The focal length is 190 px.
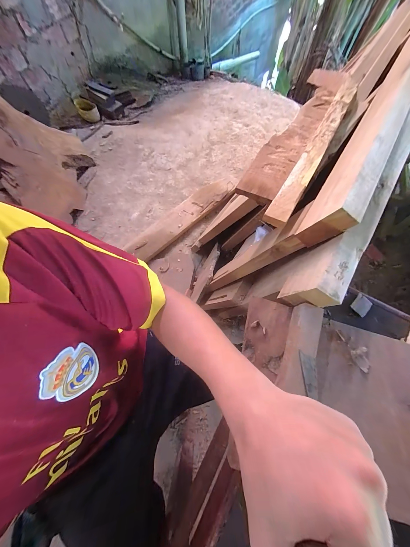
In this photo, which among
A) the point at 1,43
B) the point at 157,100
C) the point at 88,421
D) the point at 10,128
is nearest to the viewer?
the point at 88,421

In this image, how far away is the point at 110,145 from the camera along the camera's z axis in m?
1.461

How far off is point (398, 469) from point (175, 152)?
1.723m

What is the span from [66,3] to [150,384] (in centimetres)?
242.0

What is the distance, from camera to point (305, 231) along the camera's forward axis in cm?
31.8

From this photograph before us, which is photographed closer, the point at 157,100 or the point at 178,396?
the point at 178,396

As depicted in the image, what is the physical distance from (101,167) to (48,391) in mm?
1638

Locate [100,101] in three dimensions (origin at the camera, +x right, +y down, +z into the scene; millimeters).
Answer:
(-823, -1351, 1530)

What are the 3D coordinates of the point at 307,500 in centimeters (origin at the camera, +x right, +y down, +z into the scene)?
(5.4, 12.0, 10.3)

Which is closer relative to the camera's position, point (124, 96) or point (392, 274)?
point (392, 274)

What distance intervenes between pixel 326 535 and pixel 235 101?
7.834ft

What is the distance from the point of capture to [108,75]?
5.810ft

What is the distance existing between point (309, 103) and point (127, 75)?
2.432 meters

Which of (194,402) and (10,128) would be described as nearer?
(194,402)

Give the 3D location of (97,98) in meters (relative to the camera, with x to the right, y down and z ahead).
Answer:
(-0.842, -1.364, 1.516)

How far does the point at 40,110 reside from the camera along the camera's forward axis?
1503 millimetres

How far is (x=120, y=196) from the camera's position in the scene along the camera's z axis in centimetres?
129.8

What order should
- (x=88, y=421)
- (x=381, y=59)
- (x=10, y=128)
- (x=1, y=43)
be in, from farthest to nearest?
(x=1, y=43)
(x=10, y=128)
(x=381, y=59)
(x=88, y=421)

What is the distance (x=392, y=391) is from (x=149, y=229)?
1170mm

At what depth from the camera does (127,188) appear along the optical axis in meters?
1.313

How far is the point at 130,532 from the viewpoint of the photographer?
383mm

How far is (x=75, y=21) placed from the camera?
1417 mm

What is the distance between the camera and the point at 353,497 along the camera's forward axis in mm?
96
